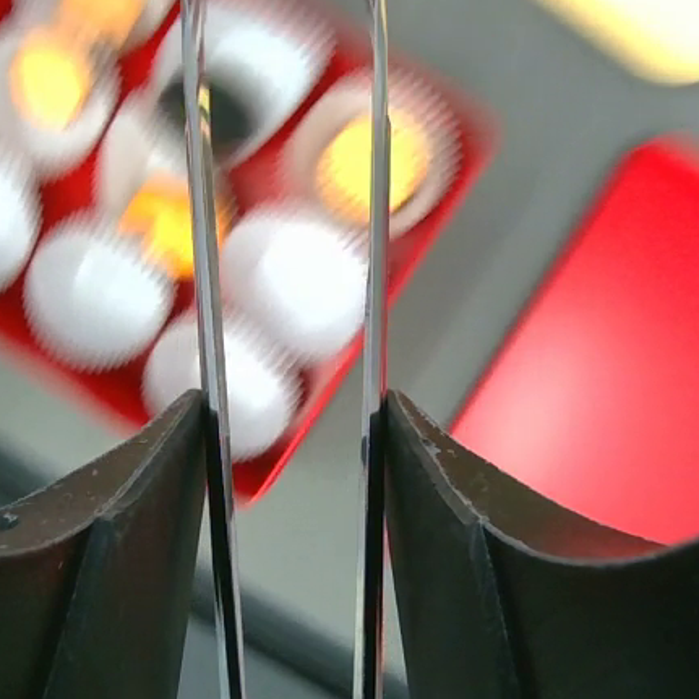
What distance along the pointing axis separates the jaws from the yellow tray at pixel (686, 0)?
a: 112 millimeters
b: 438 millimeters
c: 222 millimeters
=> c
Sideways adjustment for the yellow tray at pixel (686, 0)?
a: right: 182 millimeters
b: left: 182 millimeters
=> a
